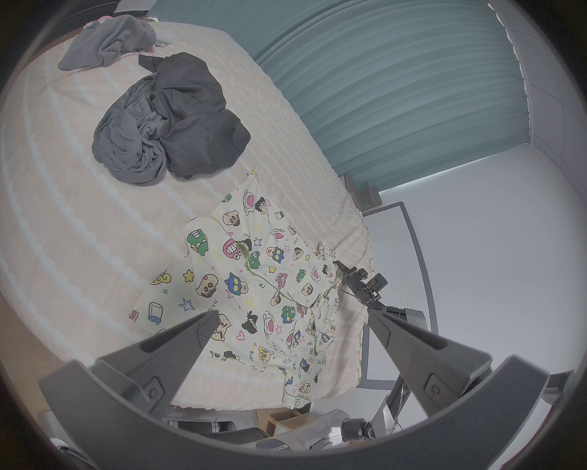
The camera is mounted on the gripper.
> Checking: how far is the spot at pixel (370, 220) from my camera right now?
1.454 metres
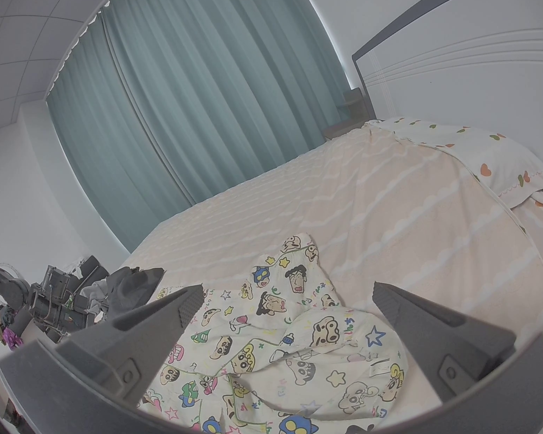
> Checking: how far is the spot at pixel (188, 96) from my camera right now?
1.245 metres
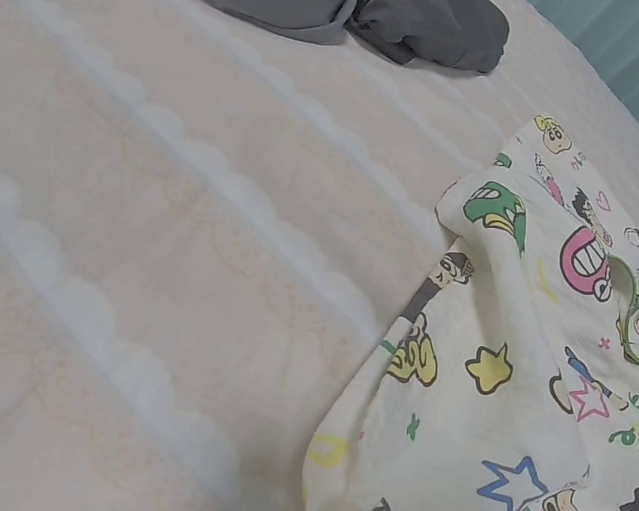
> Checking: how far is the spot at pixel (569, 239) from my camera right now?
0.206 metres
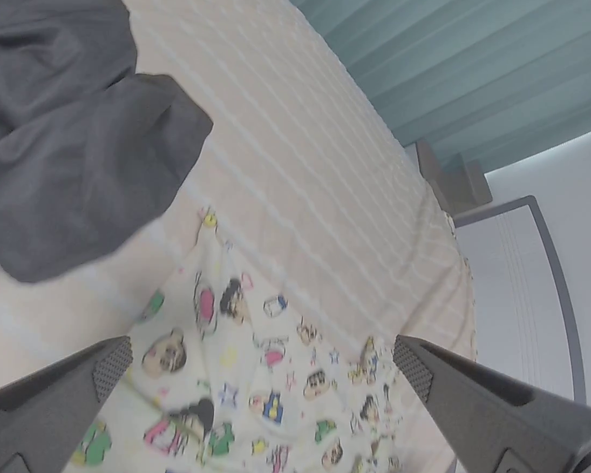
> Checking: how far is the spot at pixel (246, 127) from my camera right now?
0.428 metres
